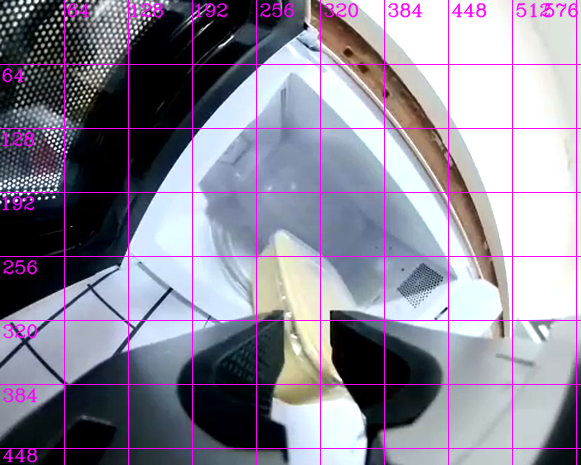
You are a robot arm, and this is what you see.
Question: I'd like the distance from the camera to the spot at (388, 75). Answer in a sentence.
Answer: That's 17.7 inches.

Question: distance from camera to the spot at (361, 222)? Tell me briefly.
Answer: Around 16.4 inches.

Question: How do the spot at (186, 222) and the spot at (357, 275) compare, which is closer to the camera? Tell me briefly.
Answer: The spot at (186, 222).

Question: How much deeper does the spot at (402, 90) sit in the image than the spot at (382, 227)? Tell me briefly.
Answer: About 4.9 inches.

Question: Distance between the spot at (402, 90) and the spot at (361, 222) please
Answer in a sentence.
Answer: It comes to 20.9 inches.

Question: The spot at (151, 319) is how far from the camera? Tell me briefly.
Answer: Depth: 5.2 inches.

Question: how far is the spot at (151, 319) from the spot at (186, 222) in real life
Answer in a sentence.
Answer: My estimate is 3.8 inches.

